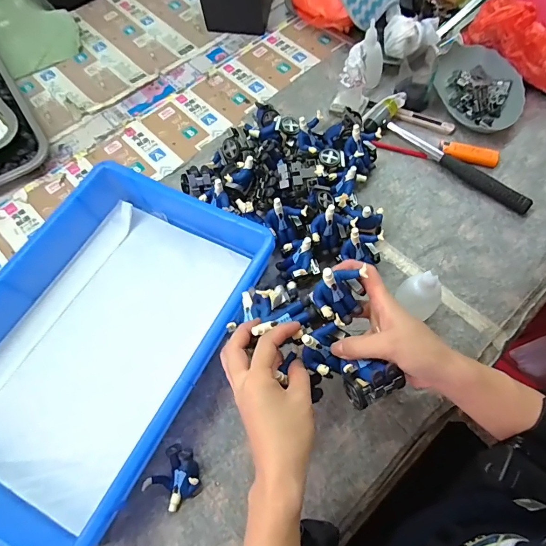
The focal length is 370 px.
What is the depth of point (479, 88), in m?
0.540
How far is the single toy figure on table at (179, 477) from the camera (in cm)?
35.4
